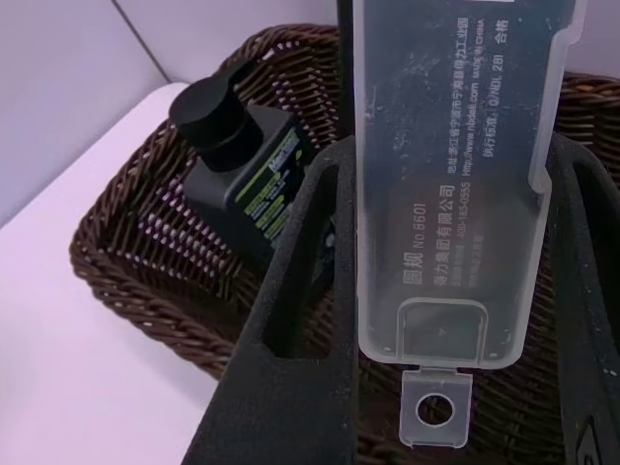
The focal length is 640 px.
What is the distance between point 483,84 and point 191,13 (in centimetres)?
45.1

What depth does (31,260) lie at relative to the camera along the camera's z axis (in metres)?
0.537

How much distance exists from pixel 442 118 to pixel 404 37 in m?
0.016

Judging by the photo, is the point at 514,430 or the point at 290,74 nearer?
the point at 514,430

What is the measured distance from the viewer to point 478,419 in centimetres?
31.2

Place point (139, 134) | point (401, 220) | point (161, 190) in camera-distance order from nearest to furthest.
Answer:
point (401, 220) → point (161, 190) → point (139, 134)

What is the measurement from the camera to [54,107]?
0.574 m

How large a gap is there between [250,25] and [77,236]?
7.93 inches

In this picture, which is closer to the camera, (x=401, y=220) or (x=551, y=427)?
(x=401, y=220)

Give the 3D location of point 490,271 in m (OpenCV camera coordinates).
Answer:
(0.035, 0.008, 0.122)

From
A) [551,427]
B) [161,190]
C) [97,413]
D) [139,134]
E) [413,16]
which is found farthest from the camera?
[139,134]

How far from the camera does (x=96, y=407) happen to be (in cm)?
41.7

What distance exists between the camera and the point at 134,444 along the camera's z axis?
0.390 meters

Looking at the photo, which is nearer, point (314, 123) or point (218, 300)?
point (218, 300)

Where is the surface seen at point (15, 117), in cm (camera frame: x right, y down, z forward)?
(-24.0, -9.5, 55.4)

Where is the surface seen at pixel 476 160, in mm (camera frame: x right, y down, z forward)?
(29, -13, 109)

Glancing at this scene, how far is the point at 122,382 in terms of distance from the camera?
42.1 centimetres

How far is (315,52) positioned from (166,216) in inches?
5.28

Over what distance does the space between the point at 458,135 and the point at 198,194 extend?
22.8 cm

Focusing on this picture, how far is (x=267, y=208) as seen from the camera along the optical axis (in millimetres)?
330

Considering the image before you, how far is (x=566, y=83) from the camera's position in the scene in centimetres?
28.3

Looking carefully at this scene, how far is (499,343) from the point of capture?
13.2 centimetres

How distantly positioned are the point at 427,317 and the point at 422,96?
0.160 ft
